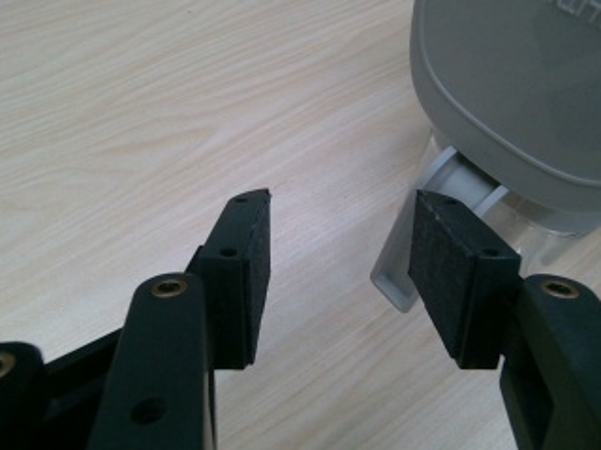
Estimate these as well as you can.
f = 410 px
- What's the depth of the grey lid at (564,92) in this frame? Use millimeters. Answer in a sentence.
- The grey lid at (564,92) sits about 88 mm away.
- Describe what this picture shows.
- Two black gripper fingers reach over a pale wood-grain surface, with a clear container that has a grey lid and a grey handle at the right.
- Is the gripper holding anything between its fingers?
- No, there is nothing gripped between the two fingers.
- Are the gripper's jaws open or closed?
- They are open.
